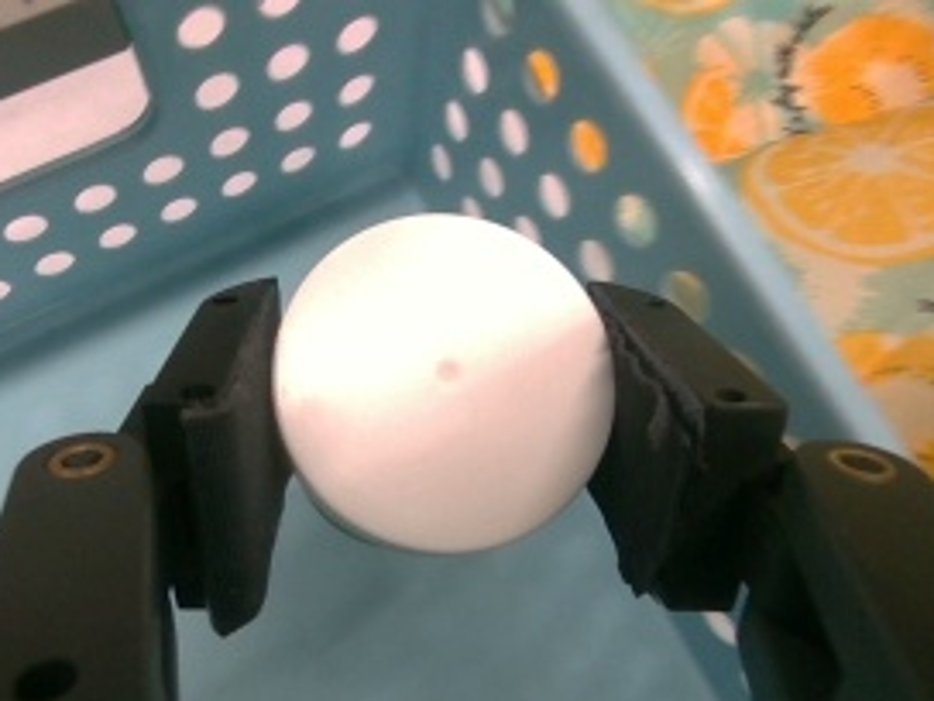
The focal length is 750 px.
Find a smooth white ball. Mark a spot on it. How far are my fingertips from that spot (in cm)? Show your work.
Where the fingertips would meet: pixel (413, 380), depth ≈ 10.8 cm
Smooth white ball: pixel (444, 372), depth ≈ 7.6 cm
Ahead = object depth - fingertip depth = 7.6 - 10.8 = -3.2 cm
Right of the fingertips ≈ 0.2 cm
Down from the fingertips ≈ 0.1 cm
Total distance = √(ahead² + right² + down²) = √((-3.2)² + 0.2² + 0.1²) = 3.2 cm
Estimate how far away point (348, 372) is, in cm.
7.6
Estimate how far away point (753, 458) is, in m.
0.063
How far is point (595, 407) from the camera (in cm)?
7.9
